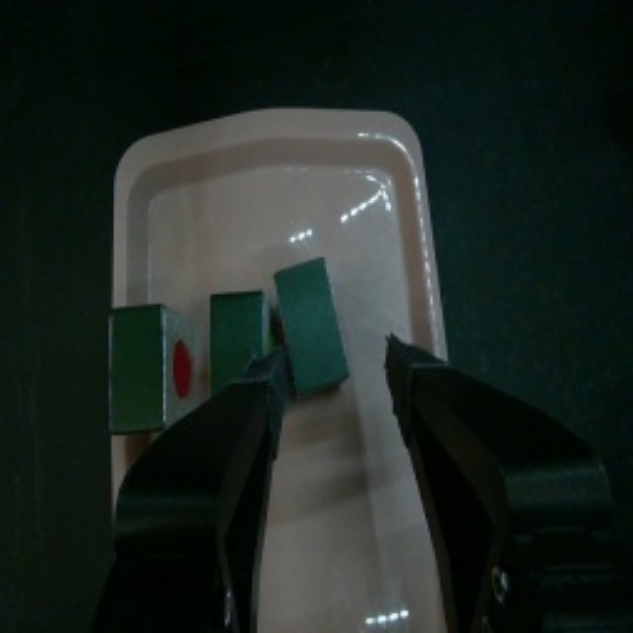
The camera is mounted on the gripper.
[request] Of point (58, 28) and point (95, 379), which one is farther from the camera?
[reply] point (58, 28)
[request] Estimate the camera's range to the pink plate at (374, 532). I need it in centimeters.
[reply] 16.4
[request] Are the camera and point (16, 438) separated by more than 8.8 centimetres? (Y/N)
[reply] Y
